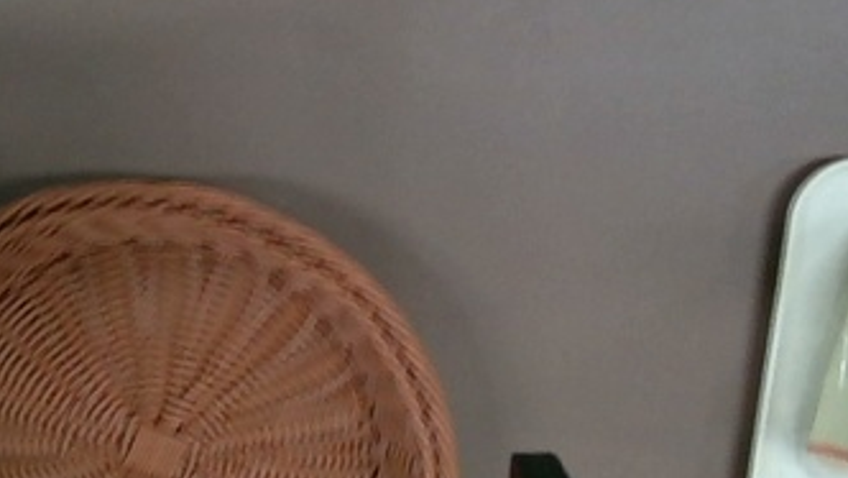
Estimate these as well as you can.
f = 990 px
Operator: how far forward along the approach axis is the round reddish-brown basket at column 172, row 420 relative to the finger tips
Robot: 12.4 inches.
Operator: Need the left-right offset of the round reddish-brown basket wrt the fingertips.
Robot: Left 3.3 inches.
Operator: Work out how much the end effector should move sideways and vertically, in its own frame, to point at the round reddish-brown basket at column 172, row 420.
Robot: Left 3.3 inches; down 5.8 inches.
